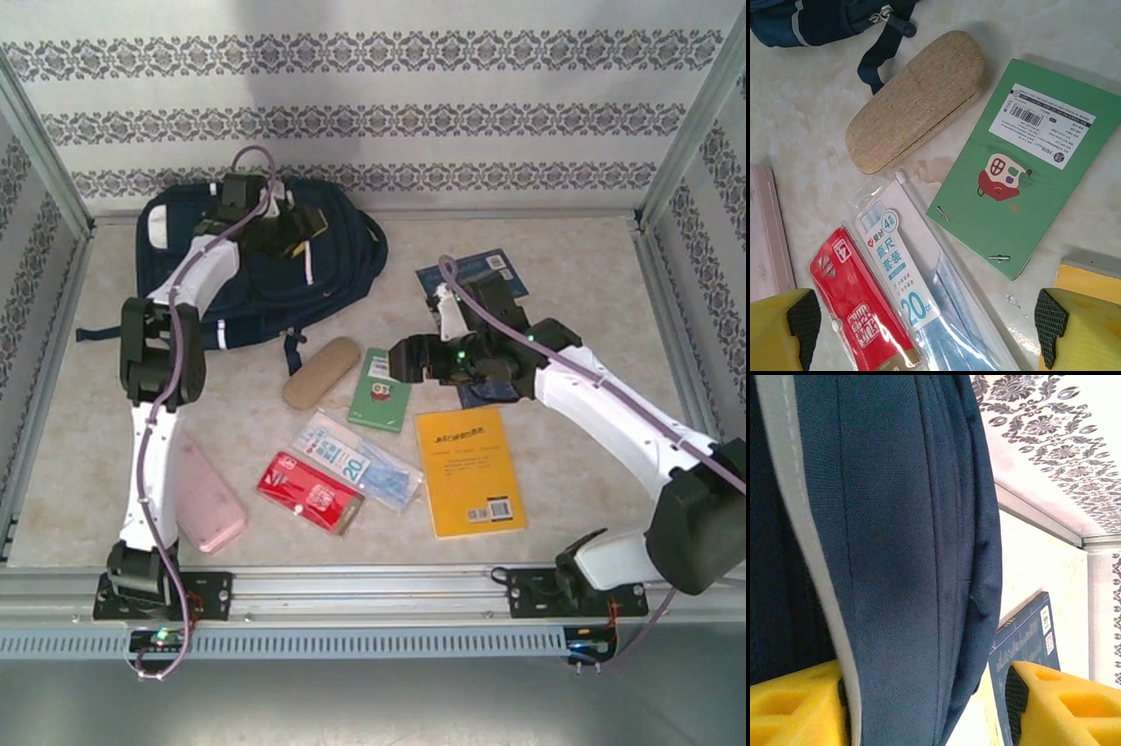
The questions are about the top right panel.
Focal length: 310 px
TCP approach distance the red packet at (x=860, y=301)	16.5 cm
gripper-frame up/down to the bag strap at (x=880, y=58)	up: 5.8 cm
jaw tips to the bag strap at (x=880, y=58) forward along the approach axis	27.1 cm
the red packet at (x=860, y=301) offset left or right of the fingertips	left: 6.8 cm
